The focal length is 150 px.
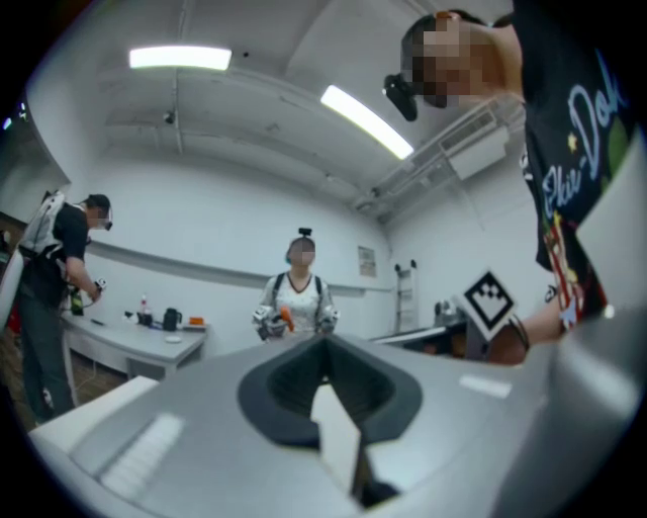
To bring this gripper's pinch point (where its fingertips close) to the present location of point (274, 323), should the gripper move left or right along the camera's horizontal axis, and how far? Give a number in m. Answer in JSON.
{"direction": "left", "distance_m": 0.263}

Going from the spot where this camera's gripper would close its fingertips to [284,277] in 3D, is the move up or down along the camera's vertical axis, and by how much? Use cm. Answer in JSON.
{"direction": "down", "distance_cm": 7.0}

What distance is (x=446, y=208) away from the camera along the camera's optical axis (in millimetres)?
2175

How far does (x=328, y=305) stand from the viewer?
92.0cm

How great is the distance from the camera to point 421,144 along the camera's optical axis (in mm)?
1778

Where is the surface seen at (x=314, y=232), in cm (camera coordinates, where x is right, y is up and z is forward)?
(-15.3, 40.3, 232.1)

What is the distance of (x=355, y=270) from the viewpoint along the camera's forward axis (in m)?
2.534

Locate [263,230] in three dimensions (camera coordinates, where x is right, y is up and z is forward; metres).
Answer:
(-0.807, 0.370, 1.905)

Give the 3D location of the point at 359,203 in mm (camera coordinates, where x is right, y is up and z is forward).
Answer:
(692, 1093, 2920)

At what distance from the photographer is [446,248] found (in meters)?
2.128

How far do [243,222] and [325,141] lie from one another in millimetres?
1624

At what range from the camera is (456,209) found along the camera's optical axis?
2.016 meters

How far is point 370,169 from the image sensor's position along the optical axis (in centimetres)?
234.3

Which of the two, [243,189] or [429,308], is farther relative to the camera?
[429,308]

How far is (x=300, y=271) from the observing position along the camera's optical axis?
36.74 inches

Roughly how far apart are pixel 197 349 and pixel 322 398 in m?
1.536

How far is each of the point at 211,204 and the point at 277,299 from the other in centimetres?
165.6

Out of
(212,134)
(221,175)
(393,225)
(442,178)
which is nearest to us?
(212,134)

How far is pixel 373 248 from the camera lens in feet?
9.684

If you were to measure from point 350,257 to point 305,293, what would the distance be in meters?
1.766

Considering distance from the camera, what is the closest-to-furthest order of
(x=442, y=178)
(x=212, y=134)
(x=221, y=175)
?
(x=212, y=134) < (x=221, y=175) < (x=442, y=178)

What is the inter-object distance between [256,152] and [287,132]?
0.530 m

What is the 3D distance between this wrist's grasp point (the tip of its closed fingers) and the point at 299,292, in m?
0.807

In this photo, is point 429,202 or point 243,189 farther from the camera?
point 429,202

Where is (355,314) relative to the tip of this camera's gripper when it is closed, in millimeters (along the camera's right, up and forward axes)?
(489, -860, 2270)

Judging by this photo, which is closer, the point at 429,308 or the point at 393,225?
the point at 429,308

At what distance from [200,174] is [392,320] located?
4.016 meters
